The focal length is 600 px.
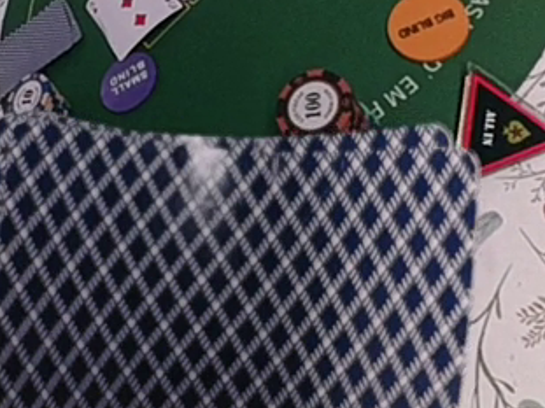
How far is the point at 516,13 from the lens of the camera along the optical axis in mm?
314

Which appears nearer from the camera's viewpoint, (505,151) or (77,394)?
(77,394)

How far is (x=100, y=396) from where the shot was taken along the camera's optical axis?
63 millimetres

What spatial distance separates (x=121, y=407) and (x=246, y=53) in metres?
0.336

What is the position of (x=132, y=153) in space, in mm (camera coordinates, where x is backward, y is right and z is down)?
(-66, -16, -6)

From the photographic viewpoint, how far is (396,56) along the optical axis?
1.099 feet

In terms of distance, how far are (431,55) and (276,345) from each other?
0.966 feet

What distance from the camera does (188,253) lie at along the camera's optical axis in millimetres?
65

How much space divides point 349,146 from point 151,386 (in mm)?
34

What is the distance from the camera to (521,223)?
28.5 cm

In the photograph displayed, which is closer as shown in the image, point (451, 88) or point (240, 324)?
point (240, 324)

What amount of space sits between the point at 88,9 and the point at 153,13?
0.073 meters

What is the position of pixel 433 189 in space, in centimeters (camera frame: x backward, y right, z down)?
(-6.3, 1.7, -0.1)

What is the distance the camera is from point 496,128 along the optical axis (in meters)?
0.299

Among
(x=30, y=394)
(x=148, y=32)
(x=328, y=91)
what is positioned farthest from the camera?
(x=148, y=32)

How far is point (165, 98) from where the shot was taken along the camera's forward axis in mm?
392

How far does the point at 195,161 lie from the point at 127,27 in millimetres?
386

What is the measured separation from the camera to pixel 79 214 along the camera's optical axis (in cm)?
6.4

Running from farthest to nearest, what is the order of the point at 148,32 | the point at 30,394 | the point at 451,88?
1. the point at 148,32
2. the point at 451,88
3. the point at 30,394

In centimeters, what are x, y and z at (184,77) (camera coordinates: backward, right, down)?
(-39.0, -5.8, -8.4)

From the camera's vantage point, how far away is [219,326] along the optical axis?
0.208ft

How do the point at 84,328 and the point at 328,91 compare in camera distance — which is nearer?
the point at 84,328
